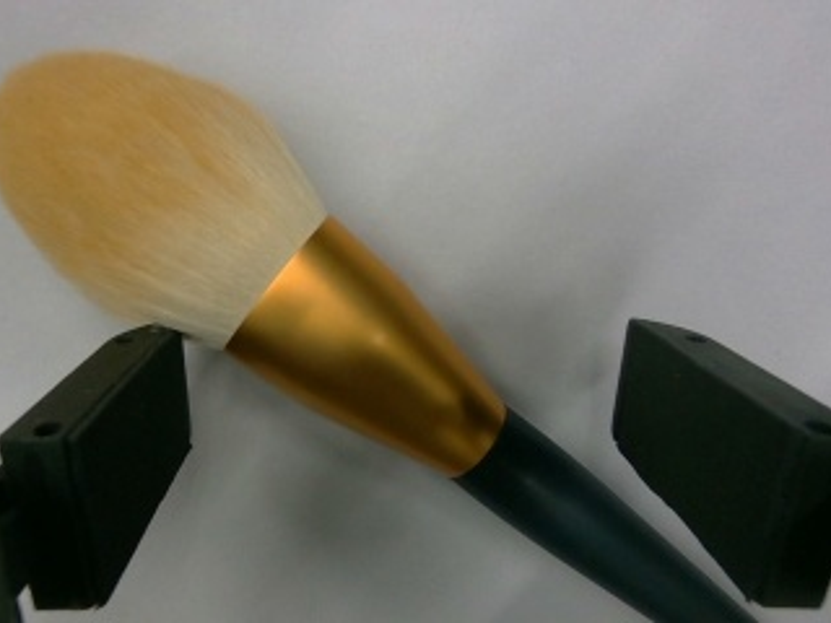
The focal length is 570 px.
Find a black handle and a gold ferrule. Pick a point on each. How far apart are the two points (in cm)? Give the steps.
Black handle: pixel (528, 481), depth ≈ 9.3 cm
Gold ferrule: pixel (341, 338), depth ≈ 8.4 cm
Offset across the image ≈ 3.9 cm
Depth offset = 9.3 − 8.4 = 0.9 cm
Total distance = √(offset across the image² + depth offset²) = √(3.9² + 0.9²) = 4.0 cm
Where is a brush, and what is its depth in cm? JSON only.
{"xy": [157, 193], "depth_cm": 8.0}
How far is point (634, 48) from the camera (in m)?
0.109
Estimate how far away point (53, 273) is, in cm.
11.3
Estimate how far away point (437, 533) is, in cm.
12.2
